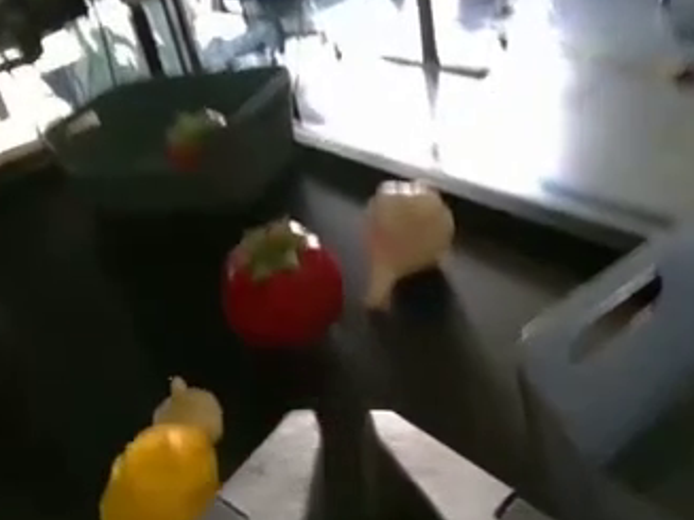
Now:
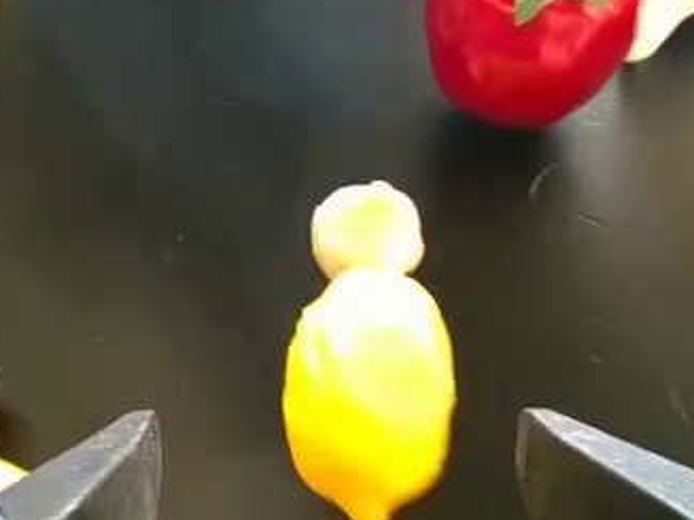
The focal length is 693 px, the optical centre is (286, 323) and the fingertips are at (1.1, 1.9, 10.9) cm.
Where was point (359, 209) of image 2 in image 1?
[176, 399]
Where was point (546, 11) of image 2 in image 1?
[270, 280]
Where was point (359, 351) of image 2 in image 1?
[145, 462]
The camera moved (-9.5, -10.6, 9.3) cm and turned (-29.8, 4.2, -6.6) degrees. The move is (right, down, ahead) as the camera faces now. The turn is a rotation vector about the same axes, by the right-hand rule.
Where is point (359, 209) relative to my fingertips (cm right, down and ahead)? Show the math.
Match in image 1: (176, 399)
Lens distortion: small
With the camera's turn undone = (176, 399) rotated by (29.8, -4.2, 6.6) degrees = (123, 1)
Disparity in x = 123 - 359 = -236 px
Pixels from centre = 123 - 286 = -163 px
Depth = (focal length * move right - pixels from centre * move ahead) / disparity = (693 * (-9.5) - (-163) * 9.3) / (-236) = (-6583.5 - (-1515.9)) / (-236) = -5067.6 / (-236) = 21.5 cm
Right of the camera = (x - centre x) * depth / focal length = (359 - 286) * 21.5 / 693 = 2.3 cm
Down from the camera = (y - centre y) * depth / focal length = (209 - 323) * 21.5 / 693 = -3.5 cm
From the fingertips = (right, down, depth) - fingertips = (2.3, -3.5, 21.5) - (1.1, 1.9, 10.9) = (1.2, -5.4, 10.6) cm
Would the fingertips close on that exact spot? no
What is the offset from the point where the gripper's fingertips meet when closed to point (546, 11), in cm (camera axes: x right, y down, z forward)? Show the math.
Match in image 1: (270, 280)
Lens distortion: small
With the camera's turn undone = (270, 280) rotated by (29.8, -4.2, 6.6) degrees = (240, -139)
Disparity in x = 240 - 546 = -306 px
Pixels from centre = 240 - 286 = -46 px
Depth = (focal length * move right - pixels from centre * move ahead) / disparity = (693 * (-9.5) - (-46) * 9.3) / (-306) = (-6583.5 - (-427.8)) / (-306) = -6155.7 / (-306) = 20.1 cm
Right of the camera = (x - centre x) * depth / focal length = (546 - 286) * 20.1 / 693 = 7.5 cm
Down from the camera = (y - centre y) * depth / focal length = (11 - 323) * 20.1 / 693 = -9.0 cm
From the fingertips = (right, down, depth) - fingertips = (7.5, -9.0, 20.1) - (1.1, 1.9, 10.9) = (6.4, -10.9, 9.2) cm
Would the fingertips close on that exact spot? no
